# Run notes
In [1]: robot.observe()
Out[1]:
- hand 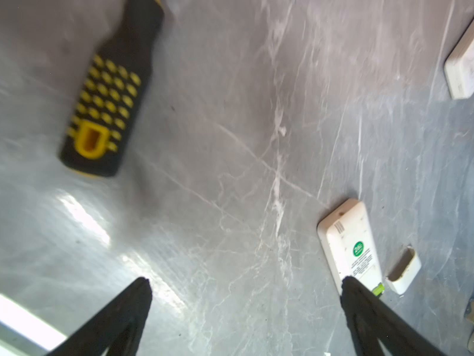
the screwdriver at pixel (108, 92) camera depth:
97mm
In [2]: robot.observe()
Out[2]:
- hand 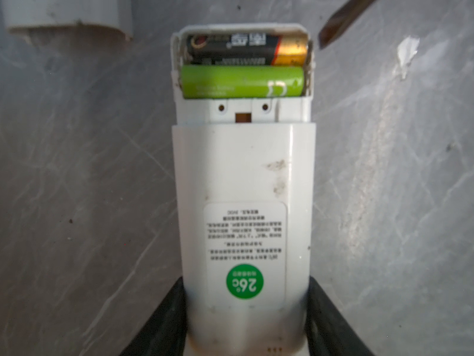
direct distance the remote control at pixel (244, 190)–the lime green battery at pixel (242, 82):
37mm
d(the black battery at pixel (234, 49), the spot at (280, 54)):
16mm
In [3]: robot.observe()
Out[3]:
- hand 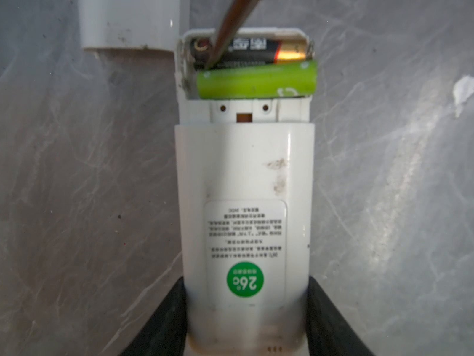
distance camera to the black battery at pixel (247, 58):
72mm
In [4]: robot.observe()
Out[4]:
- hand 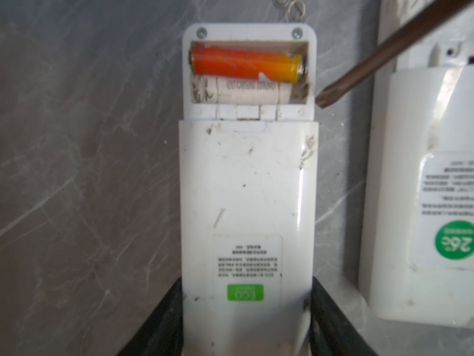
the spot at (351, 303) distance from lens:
101mm
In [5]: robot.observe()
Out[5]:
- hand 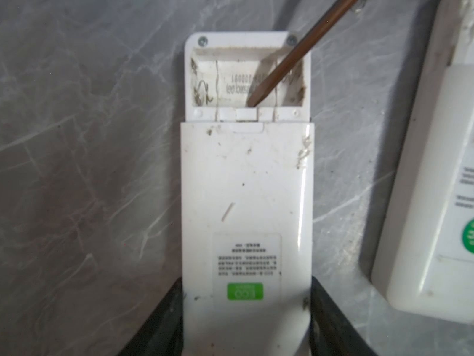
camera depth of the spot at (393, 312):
99mm
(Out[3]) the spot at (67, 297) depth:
154mm
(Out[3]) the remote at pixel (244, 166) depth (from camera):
74mm
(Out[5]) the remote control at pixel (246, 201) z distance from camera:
80mm
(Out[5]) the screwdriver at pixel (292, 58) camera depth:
75mm
